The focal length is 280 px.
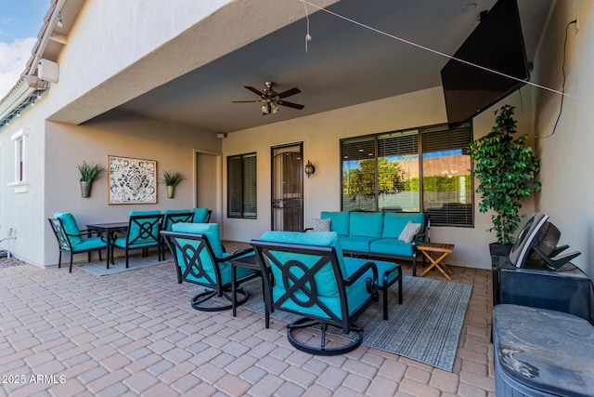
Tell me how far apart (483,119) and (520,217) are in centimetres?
166

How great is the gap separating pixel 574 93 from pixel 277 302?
114 inches

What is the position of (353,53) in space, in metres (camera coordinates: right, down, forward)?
(0.74, -1.92, 3.65)

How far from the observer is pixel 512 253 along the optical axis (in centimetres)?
217

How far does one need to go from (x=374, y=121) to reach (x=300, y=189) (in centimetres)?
233

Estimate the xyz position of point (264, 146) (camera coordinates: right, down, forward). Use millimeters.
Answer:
(-836, -1357, 7191)

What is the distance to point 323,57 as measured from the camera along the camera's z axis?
3.74m

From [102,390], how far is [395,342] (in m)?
2.10

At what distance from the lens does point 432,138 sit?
4977 mm

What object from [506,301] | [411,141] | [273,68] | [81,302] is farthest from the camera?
[411,141]

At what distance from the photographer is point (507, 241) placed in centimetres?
383

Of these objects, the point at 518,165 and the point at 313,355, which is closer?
the point at 313,355

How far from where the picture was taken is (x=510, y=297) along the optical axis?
1.84 m

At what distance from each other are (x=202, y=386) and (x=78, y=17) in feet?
17.5

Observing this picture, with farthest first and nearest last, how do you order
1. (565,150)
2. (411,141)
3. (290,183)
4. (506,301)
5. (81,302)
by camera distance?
(290,183) > (411,141) > (81,302) > (565,150) > (506,301)

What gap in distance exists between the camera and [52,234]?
16.2ft

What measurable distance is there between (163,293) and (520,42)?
442 centimetres

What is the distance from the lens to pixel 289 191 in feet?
22.9

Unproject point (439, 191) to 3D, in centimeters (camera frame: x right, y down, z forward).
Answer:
(255, -13, 494)

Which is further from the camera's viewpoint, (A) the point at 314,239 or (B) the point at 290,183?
(B) the point at 290,183

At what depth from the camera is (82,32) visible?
158 inches

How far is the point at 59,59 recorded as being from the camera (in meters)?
4.46

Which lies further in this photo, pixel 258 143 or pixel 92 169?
pixel 258 143
